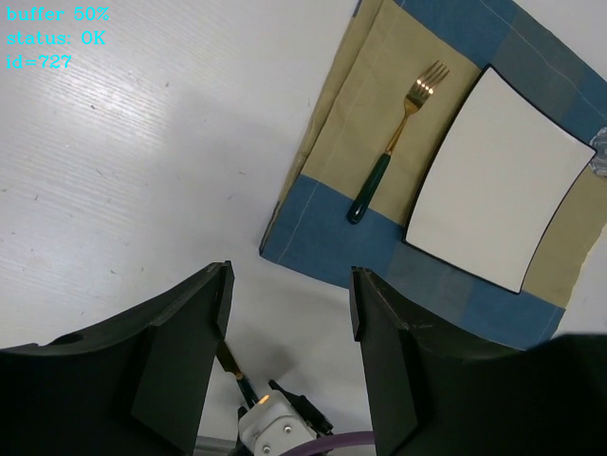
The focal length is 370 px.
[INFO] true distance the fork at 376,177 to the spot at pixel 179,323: 13.2in
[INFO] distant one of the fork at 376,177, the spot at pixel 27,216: the fork at 376,177
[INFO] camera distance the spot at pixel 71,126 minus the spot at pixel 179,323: 8.5in
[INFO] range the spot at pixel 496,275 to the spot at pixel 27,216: 20.6in
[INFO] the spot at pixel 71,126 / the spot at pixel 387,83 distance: 11.8in
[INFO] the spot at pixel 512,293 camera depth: 19.7in
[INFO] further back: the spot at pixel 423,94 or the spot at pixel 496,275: the spot at pixel 496,275
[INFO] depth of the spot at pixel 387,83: 15.1in
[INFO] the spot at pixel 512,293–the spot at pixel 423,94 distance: 11.6in
